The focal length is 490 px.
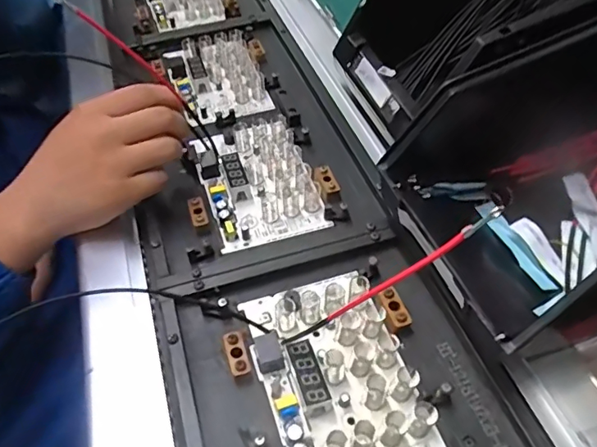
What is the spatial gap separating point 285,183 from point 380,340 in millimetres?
158

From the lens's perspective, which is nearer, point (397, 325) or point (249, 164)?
point (397, 325)

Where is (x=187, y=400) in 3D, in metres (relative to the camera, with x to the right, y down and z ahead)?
(-0.065, 0.104, 0.284)

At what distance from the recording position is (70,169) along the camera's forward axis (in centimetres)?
34.7

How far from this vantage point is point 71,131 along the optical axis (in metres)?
0.342

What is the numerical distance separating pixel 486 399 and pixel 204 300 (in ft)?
0.629

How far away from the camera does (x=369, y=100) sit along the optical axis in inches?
17.10

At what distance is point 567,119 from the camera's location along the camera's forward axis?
0.432 m

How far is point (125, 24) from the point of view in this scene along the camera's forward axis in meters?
0.685

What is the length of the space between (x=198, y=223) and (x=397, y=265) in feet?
0.511

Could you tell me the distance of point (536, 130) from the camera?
43.7 centimetres

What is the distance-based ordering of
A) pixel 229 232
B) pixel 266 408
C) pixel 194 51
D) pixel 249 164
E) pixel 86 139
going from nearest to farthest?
pixel 266 408, pixel 86 139, pixel 229 232, pixel 249 164, pixel 194 51

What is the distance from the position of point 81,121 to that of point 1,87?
42.0cm

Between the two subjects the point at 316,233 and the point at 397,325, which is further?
the point at 316,233

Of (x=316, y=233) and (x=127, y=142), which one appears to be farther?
(x=316, y=233)

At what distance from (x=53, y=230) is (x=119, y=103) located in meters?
0.107

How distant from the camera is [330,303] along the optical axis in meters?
0.341

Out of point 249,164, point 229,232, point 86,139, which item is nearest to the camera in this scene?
point 86,139

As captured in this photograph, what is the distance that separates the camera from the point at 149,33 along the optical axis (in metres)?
0.555

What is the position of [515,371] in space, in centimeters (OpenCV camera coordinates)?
(12.7, 8.7, 29.7)

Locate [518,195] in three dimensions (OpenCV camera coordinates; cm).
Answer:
(16.9, -2.2, 39.1)

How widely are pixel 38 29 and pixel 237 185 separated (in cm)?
41.5

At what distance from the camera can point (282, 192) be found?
411mm
